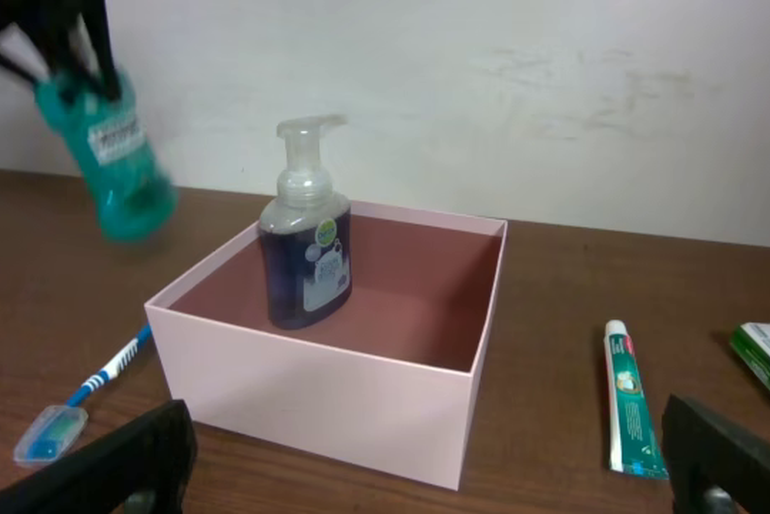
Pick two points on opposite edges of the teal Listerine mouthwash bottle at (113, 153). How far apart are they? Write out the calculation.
Actual span ≈ 13.4 cm
Edges: (76, 80), (152, 231)
Span in pixels = √((152 - 76)² + (231 - 80)²) = 169 px
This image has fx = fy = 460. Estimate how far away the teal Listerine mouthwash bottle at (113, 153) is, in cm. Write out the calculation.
Depth = focal length · actual span / span in pixels = 460 · 13.4 / 169 = 36.5 cm
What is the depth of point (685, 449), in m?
0.087
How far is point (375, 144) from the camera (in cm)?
61.0
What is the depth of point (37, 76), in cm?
34.6
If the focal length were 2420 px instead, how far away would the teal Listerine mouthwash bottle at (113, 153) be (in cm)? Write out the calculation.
Depth = focal length · actual span / span in pixels = 2420 · 13.4 / 169 = 191.9 cm
